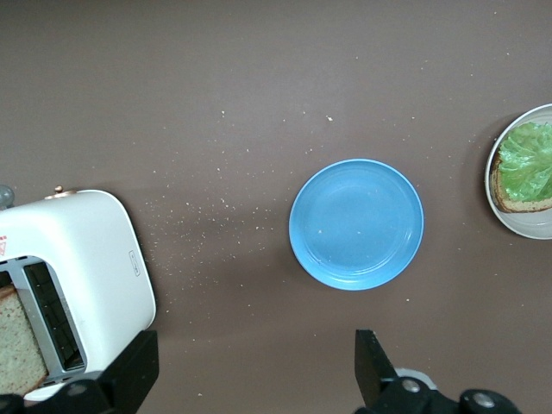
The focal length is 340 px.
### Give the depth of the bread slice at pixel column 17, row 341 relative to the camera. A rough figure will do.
350 millimetres

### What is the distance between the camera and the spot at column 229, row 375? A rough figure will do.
555 millimetres

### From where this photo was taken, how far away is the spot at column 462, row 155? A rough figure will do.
499 millimetres

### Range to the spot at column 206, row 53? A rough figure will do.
467 millimetres

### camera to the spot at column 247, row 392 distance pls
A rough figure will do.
561 millimetres

